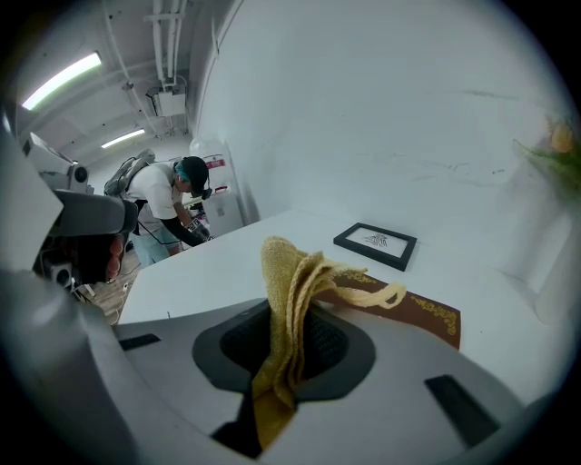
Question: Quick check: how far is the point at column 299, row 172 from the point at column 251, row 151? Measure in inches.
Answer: 16.2 inches.

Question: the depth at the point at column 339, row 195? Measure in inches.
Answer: 15.1 inches.

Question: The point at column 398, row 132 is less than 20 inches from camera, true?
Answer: Yes.

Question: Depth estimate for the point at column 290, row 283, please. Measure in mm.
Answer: 83 millimeters.

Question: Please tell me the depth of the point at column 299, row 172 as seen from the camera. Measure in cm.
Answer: 48.1 centimeters.

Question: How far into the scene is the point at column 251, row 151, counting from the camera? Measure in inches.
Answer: 27.8 inches.

